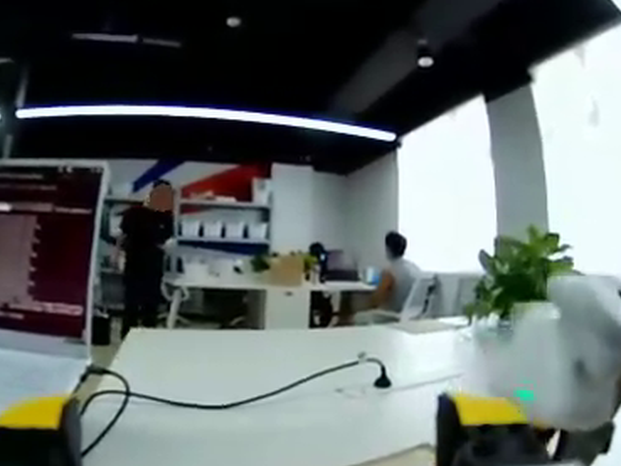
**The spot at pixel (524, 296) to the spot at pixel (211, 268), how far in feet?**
9.4ft

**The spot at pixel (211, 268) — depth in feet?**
10.9ft

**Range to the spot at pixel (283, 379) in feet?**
2.2ft

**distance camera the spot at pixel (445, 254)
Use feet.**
12.0ft

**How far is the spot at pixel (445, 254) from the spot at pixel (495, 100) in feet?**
5.6ft

